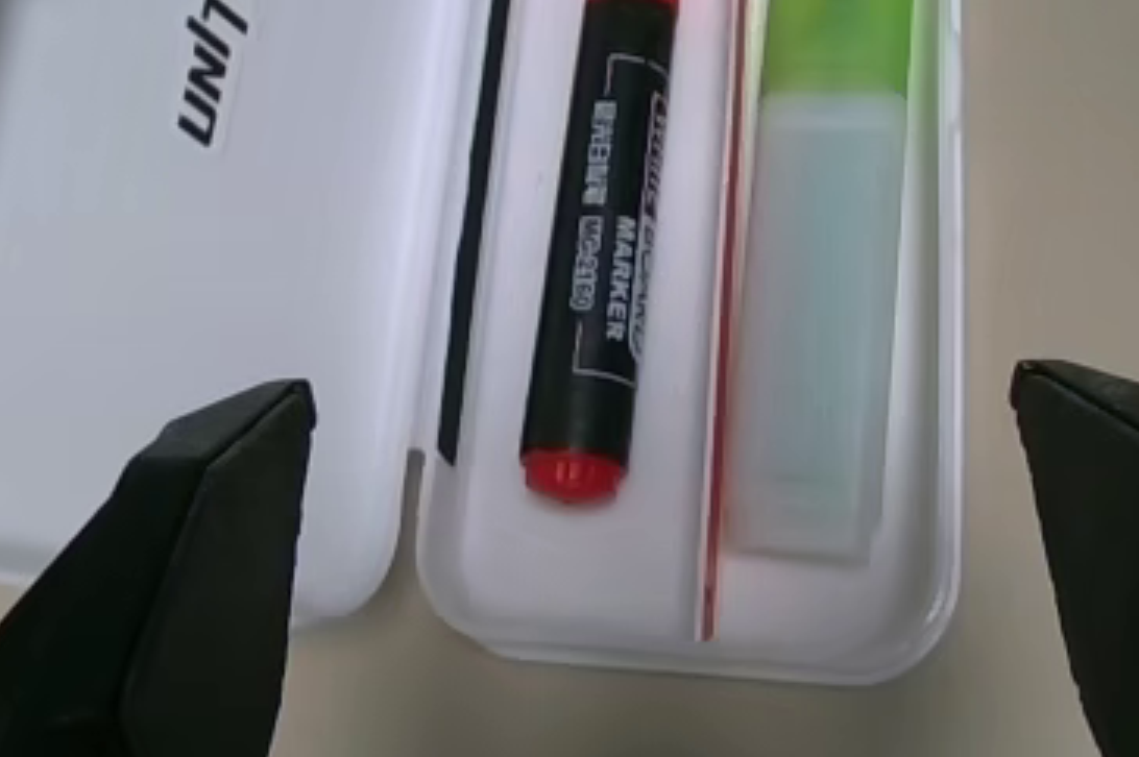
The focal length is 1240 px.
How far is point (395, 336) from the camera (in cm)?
21.4
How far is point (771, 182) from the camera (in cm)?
21.4
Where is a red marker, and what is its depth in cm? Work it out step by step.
Location: (580, 389)
Opposite edges: (562, 177), (658, 191)
Size in the image = √((658 - 562)² + (191 - 177)²) = 97 px
Physical size ≈ 1.7 cm
Distance from the camera = focal length × physical size / size in the image = 1240 × 1.7 / 97 = 21.7 cm
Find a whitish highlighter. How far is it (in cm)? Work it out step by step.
Location: (815, 304)
Opposite edges: (746, 233), (896, 245)
Size in the image = √((896 - 746)² + (245 - 233)²) = 150 px
Physical size ≈ 2.5 cm
Distance from the camera = focal length × physical size / size in the image = 1240 × 2.5 / 150 = 20.7 cm
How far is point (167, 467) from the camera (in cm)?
9.8
